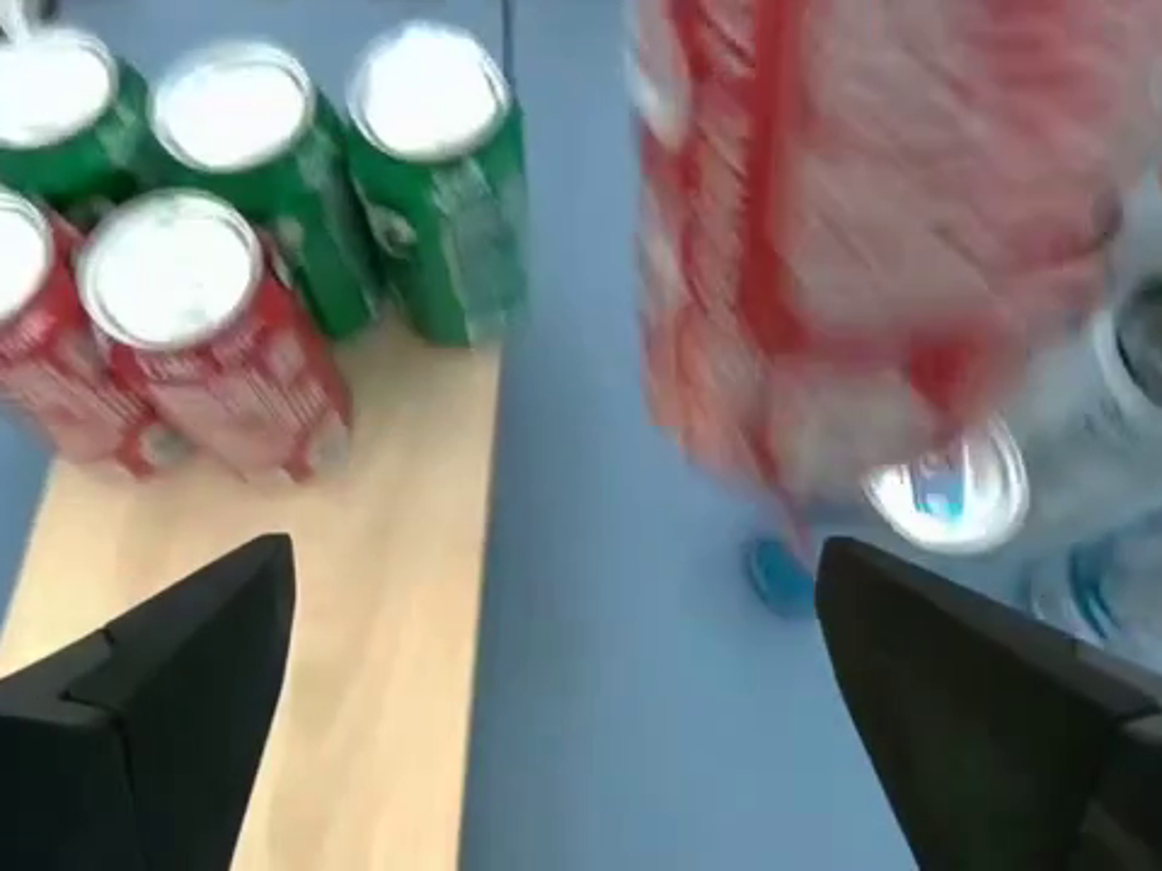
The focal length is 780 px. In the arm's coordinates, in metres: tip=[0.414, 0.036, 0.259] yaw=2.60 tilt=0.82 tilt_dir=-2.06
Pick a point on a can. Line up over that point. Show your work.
Can: pixel (959, 497)
Going straight down, the gripper lands at: (551, 738)
Gap right in the picture ≈ 0.125 m
Gap up in the picture ≈ 0.058 m
Picture right, in the arm's axes = (cos(yaw), sin(yaw)) = (cos(2.60), sin(2.60)) = (-0.857, 0.516)
Picture up, in the arm's axes = (-sin(yaw), cos(yaw)) = (-0.516, -0.857)
Move = gap right * picture right + gap up * picture up = 0.125 * (-0.857, 0.516) + 0.058 * (-0.516, -0.857) = (-0.137, 0.015) m
Goal = tip + move = (0.414, 0.036) + (-0.137, 0.015) = (0.277, 0.051) m
Distance to move = sqrt((-0.137)^2 + 0.015^2) = 0.138 m
Lined up before moving (within 0.02 m)? 0.138 >= 0.02, so no
